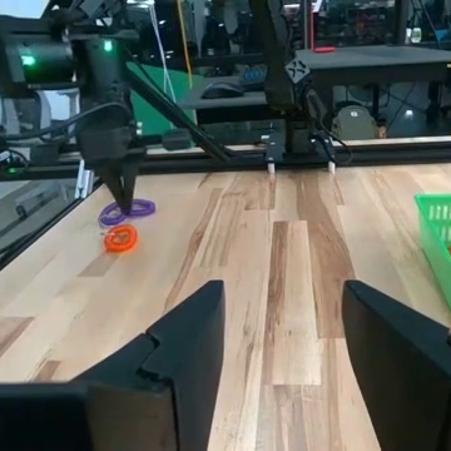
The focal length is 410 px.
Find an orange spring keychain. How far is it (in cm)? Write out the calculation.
Pixel: (123, 236)
Edges: (104, 238), (137, 238)
Apparent size = 137 − 104 = 33 px
True size ≈ 4.1 cm
Distance = focal length × true size ÷ apparent size = 410 × 4.1 ÷ 33 = 50.9 cm
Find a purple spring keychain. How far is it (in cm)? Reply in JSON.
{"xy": [142, 207], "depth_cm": 61.6}
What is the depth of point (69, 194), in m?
0.704
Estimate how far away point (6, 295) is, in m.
0.431
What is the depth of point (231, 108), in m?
1.156
